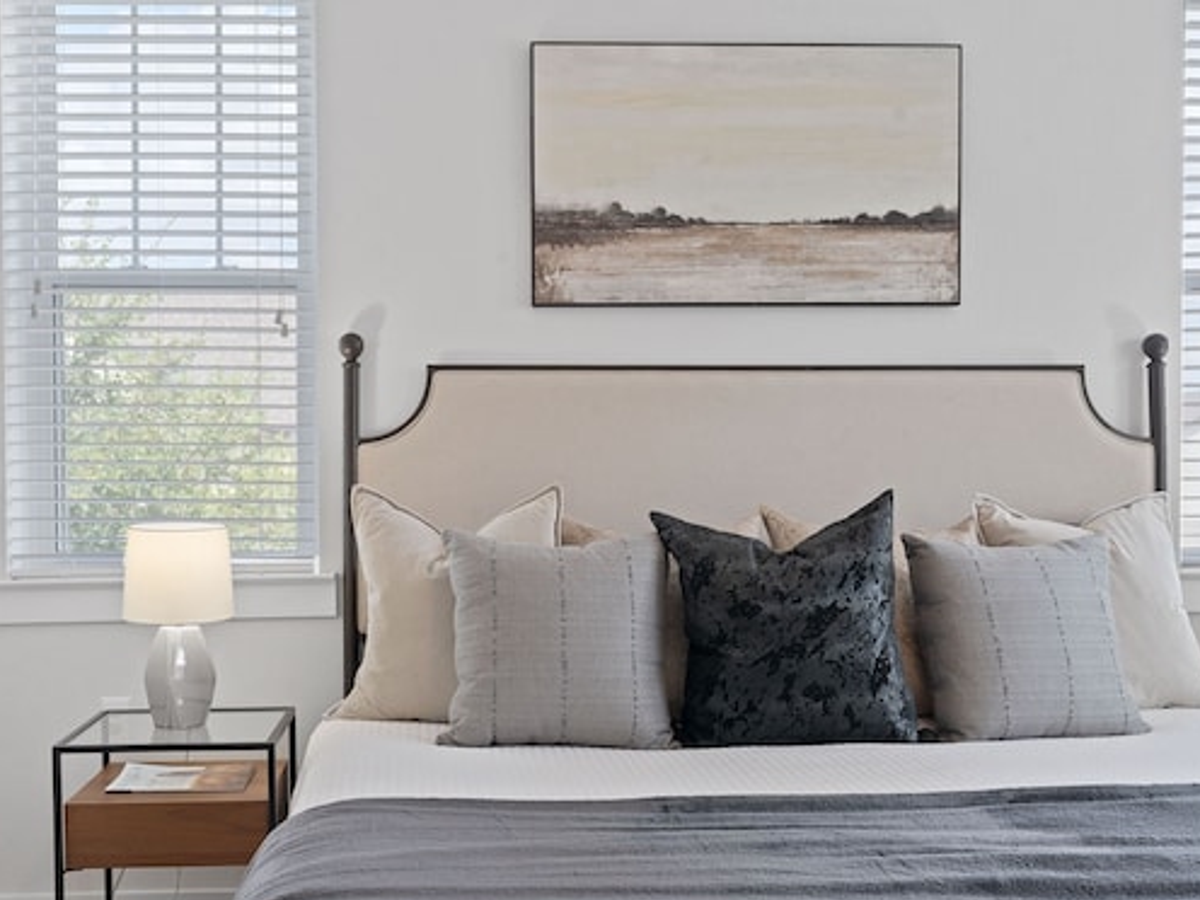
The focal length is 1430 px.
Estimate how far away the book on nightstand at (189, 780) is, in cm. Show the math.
Opposite edges: (113, 777), (251, 777)
Actual size ≈ 29.5 cm
Size in the image = 251 - 113 = 138 px
Depth = focal length * actual size / size in the image = 1430 * 29.5 / 138 = 305.7 cm
